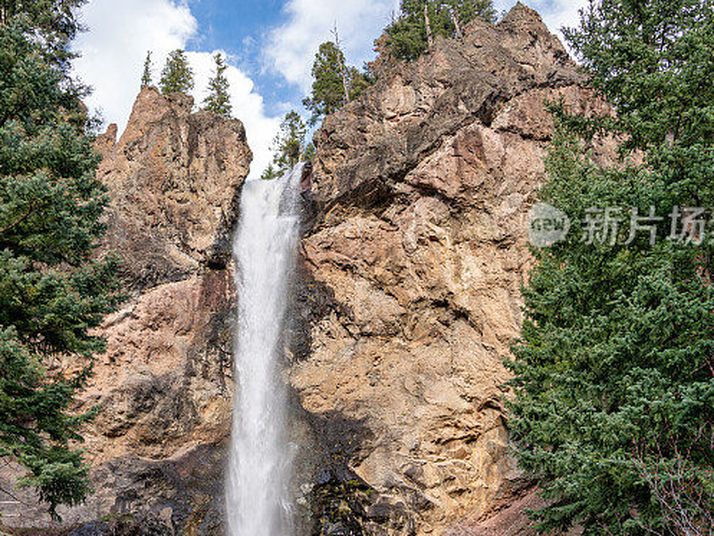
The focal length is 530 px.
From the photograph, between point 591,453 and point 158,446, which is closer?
point 591,453

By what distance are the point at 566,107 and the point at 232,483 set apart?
1541cm

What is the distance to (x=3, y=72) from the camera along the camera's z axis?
330 inches

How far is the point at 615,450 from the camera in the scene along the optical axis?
8.38 m

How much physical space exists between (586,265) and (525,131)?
1038cm

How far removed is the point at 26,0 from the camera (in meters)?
12.8

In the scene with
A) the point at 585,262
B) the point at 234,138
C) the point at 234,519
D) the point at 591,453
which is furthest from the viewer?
the point at 234,138

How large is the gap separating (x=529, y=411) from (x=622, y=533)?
7.45 feet

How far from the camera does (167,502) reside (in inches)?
670

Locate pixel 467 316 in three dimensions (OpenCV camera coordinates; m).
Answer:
(3.55, 1.57, 18.79)

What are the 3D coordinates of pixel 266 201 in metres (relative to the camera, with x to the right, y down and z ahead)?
(-4.27, -3.09, 24.09)

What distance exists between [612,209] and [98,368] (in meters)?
16.5

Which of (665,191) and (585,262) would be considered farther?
(585,262)

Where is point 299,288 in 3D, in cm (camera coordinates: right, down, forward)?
(-240, 77, 2130)

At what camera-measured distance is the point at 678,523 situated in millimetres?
5742

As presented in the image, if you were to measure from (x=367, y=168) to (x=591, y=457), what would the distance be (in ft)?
48.0

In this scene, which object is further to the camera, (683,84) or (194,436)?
(194,436)

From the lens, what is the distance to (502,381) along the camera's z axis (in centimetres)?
1752

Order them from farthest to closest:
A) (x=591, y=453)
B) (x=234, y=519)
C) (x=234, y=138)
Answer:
1. (x=234, y=138)
2. (x=234, y=519)
3. (x=591, y=453)

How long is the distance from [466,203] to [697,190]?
10.8 meters

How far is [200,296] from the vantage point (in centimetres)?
2057

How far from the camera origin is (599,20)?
11.1 m

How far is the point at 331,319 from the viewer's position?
20.4 m
